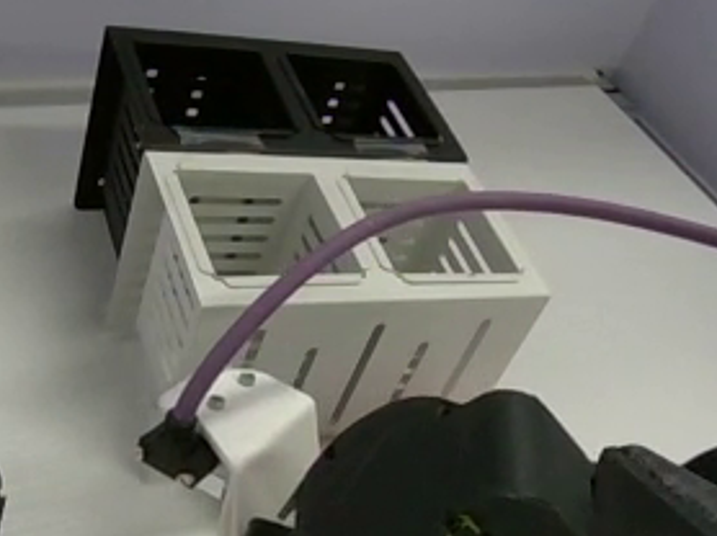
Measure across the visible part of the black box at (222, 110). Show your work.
Actual span ≈ 20.1 cm
Edges: (85, 145), (407, 64)
Apparent span = √((407 - 85)² + (145 - 64)²) = 332 px
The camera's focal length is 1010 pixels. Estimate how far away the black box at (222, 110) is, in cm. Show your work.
Distance = focal length × actual span / apparent span = 1010 × 20.1 / 332 = 61.1 cm
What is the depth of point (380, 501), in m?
0.256
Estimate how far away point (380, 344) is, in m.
0.488
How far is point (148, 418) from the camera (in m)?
0.540
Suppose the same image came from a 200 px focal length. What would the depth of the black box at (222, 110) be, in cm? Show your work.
Distance = focal length × actual span / apparent span = 200 × 20.1 / 332 = 12.1 cm
